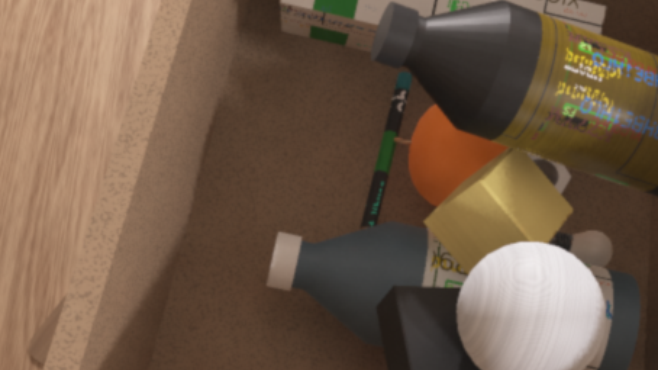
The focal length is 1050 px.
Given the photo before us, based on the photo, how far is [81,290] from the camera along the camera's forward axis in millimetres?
358

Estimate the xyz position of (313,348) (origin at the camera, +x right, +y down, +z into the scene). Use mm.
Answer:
(-9, 92, 587)

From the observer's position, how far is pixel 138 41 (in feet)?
2.191

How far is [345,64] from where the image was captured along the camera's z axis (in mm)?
677

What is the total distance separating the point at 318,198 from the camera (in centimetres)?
63.0

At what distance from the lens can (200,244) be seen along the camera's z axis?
607 millimetres

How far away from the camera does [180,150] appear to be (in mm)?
494

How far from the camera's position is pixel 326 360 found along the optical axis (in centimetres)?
58.5

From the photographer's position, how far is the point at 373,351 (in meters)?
0.591

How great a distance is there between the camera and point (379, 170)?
2.082ft

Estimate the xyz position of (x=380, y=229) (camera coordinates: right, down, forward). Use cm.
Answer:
(2.7, 2.4, 56.1)

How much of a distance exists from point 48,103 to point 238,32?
0.124 meters

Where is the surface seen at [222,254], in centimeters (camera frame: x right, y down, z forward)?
(-6.1, 4.0, 60.6)
